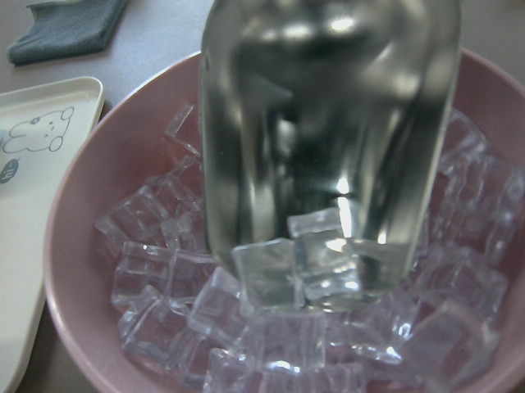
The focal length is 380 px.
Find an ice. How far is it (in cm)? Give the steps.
Position in the image: (271, 282)
Edges: (262, 242), (274, 308)
Apparent size = √((274 − 262)² + (308 − 242)²) = 67 px
True size ≈ 2.5 cm
Distance from the camera = focal length × true size / apparent size = 380 × 2.5 / 67 = 14.2 cm
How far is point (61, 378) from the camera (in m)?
0.22
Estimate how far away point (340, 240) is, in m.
0.14
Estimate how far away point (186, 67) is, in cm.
21.2
